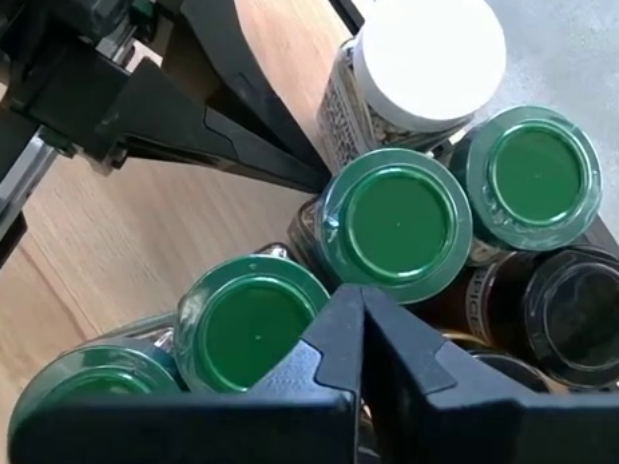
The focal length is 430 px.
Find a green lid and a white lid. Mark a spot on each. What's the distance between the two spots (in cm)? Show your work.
Green lid: at (396, 219), depth: about 12.1 cm
White lid: at (428, 54), depth: about 12.7 cm
Offset in the image plane: about 5.0 cm
Depth offset = 12.7 - 12.1 = 0.6 cm
Total distance = sqrt(offset in the image plane^2 + depth offset^2) = sqrt(5.0^2 + 0.6^2) = 5.0 cm
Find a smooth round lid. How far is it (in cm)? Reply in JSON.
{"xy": [586, 293], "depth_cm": 12.9}
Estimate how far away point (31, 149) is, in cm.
11.6
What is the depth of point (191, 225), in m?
0.219
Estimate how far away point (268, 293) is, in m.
0.116
